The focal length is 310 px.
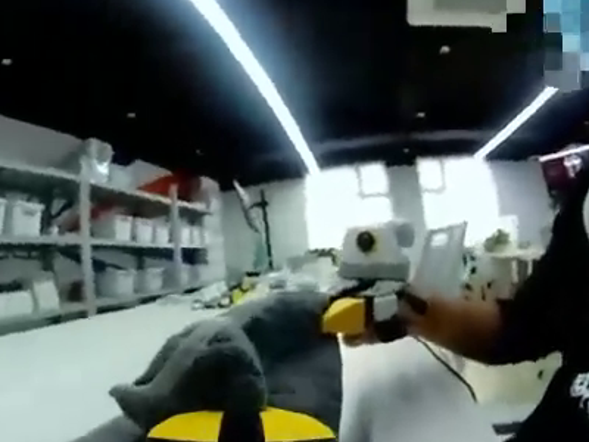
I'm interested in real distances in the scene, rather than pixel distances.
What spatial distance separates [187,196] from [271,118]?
1.954m

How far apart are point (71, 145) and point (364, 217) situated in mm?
5106

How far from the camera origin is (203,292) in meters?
1.291

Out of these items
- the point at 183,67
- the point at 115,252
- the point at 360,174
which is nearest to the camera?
the point at 183,67

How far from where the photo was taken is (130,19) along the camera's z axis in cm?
193.1

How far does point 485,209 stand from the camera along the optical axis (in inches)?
208.14

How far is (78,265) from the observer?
2739mm

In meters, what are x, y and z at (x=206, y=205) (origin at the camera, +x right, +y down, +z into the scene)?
(-1.455, -0.277, 5.112)

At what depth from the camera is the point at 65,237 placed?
2.023 meters

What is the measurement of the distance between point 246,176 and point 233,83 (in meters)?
3.125

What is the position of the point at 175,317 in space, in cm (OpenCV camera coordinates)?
(-40.3, 32.8, 98.1)

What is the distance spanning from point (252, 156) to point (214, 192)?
0.989 m

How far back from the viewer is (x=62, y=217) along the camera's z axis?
8.440 ft

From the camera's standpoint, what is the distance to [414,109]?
170.43 inches

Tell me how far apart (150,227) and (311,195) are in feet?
12.217

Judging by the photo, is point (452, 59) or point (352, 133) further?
point (352, 133)

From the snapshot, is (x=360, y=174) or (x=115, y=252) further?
(x=360, y=174)

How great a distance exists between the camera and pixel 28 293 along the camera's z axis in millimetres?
1777

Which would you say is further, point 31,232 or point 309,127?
point 309,127

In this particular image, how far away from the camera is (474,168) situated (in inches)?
215.08

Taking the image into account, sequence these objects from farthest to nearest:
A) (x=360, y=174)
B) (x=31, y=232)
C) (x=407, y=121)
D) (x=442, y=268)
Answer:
(x=360, y=174) → (x=407, y=121) → (x=31, y=232) → (x=442, y=268)

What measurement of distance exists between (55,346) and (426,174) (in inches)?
250.50

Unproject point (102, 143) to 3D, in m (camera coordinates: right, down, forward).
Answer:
(-1.874, -0.858, 2.668)
